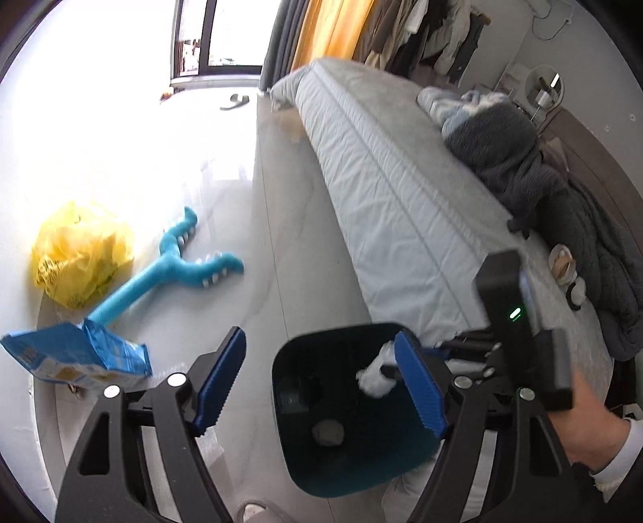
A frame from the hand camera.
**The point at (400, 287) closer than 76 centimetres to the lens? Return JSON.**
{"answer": true}

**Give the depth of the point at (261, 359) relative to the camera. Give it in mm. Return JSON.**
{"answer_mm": 534}

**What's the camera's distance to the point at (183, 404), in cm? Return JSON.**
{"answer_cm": 6.5}

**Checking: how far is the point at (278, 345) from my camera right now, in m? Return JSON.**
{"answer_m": 0.562}

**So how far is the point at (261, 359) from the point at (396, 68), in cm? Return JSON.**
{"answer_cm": 183.1}

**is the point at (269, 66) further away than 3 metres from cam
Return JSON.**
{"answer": false}

